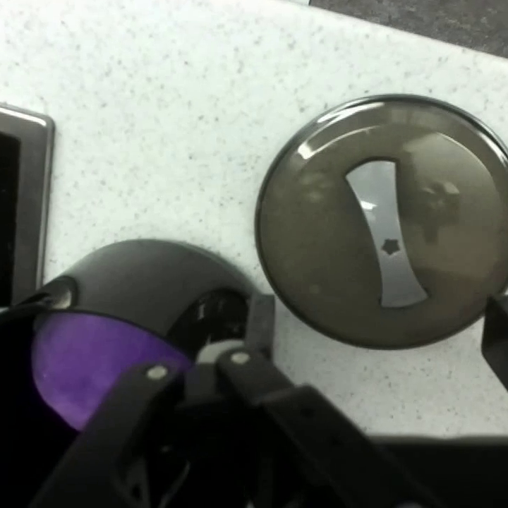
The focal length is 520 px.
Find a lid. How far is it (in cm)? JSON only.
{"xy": [393, 212], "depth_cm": 20.4}
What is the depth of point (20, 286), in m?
0.249
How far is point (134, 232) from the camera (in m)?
0.237
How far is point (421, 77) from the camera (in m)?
0.198
